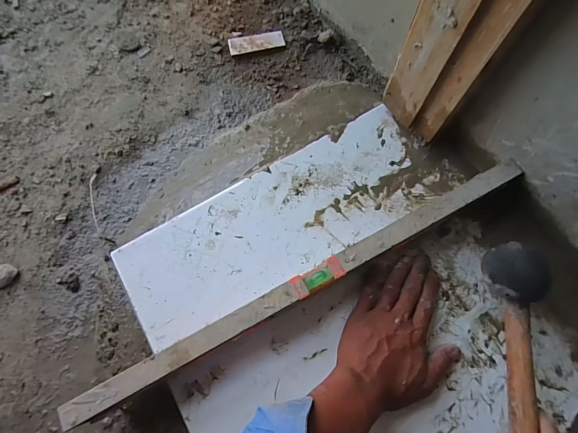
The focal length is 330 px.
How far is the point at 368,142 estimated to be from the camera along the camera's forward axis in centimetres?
49.2

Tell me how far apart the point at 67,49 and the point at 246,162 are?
430 mm

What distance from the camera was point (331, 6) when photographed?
565 millimetres

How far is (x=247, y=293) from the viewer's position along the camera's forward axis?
418 millimetres

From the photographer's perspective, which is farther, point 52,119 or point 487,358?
point 52,119

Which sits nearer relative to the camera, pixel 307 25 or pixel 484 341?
pixel 484 341

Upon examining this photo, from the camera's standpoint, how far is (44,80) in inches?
23.00

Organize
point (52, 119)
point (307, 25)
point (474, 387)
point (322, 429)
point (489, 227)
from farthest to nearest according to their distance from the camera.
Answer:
point (307, 25)
point (52, 119)
point (489, 227)
point (474, 387)
point (322, 429)

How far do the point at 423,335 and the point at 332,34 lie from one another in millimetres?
522

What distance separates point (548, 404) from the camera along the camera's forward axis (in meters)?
0.375

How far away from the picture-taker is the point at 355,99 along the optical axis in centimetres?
52.3

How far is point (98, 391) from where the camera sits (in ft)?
1.077

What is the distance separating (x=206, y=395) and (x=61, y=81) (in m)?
0.581

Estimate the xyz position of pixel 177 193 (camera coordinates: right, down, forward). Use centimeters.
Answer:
(-16.4, -3.4, 48.3)

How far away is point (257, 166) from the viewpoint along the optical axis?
48.3 centimetres

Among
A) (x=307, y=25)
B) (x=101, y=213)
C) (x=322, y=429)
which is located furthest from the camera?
(x=307, y=25)

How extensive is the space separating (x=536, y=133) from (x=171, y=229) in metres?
0.460

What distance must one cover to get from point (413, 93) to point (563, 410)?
0.416 m

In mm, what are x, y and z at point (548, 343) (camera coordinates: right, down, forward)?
(314, 154, 397)

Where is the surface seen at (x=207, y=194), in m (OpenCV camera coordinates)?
(-0.117, -0.031, 0.468)

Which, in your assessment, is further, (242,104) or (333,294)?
(242,104)

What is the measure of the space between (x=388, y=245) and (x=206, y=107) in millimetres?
383

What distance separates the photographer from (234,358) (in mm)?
394
